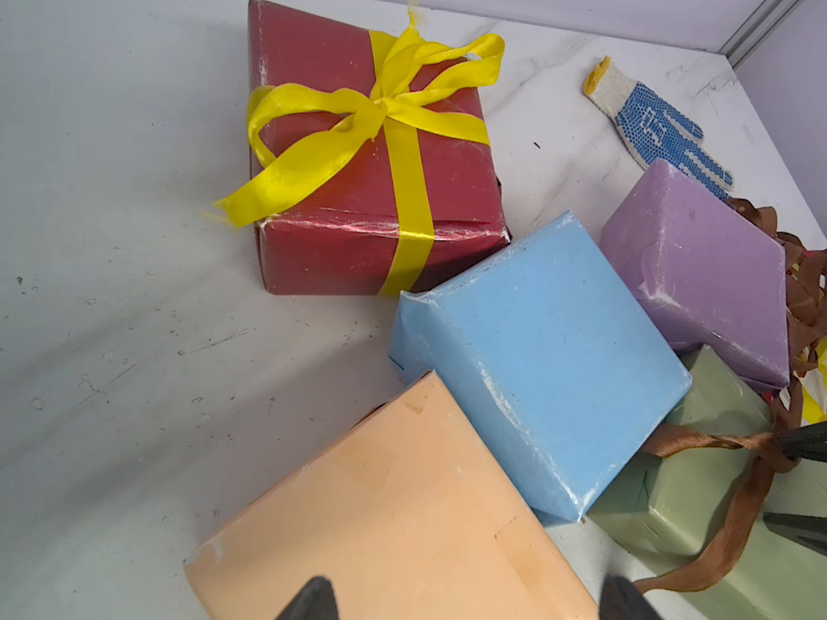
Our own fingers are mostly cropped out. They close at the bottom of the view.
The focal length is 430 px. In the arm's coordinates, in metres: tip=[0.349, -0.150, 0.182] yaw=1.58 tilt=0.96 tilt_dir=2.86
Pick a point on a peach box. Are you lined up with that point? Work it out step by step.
Peach box: at (402, 543)
Spot straight below the gripper: (385, 587)
Gap right in the image ≈ 0.006 m
Gap up in the image ≈ 0.016 m
Image right, in the arm's axes = (cos(yaw), sin(yaw)) = (cos(1.58), sin(1.58)) = (-0.009, 1.000)
Image up, in the arm's axes = (-sin(yaw), cos(yaw)) = (-1.000, -0.009)
Move = gap right × image right + gap up × image up = 0.006 × (-0.009, 1.000) + 0.016 × (-1.000, -0.009) = (-0.016, 0.006) m
Target = tip + move = (0.349, -0.150) + (-0.016, 0.006) = (0.333, -0.144) m
Length of the move = √((-0.016)² + 0.006²) = 0.017 m
Lined up (within 0.02 m)? 0.017 < 0.02, so yes
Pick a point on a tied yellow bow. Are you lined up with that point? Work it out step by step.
Tied yellow bow: at (376, 112)
Spot straight below the gripper: (385, 587)
Gap right in the image ≈ -0.029 m
Gap up in the image ≈ 0.211 m
Image right, in the arm's axes = (cos(yaw), sin(yaw)) = (cos(1.58), sin(1.58)) = (-0.009, 1.000)
Image up, in the arm's axes = (-sin(yaw), cos(yaw)) = (-1.000, -0.009)
Move = gap right × image right + gap up × image up = -0.029 × (-0.009, 1.000) + 0.211 × (-1.000, -0.009) = (-0.211, -0.031) m
Target = tip + move = (0.349, -0.150) + (-0.211, -0.031) = (0.138, -0.181) m
Length of the move = √((-0.211)² + (-0.031)²) = 0.213 m
Lined up (within 0.02 m)? 0.213 ≥ 0.02, so no
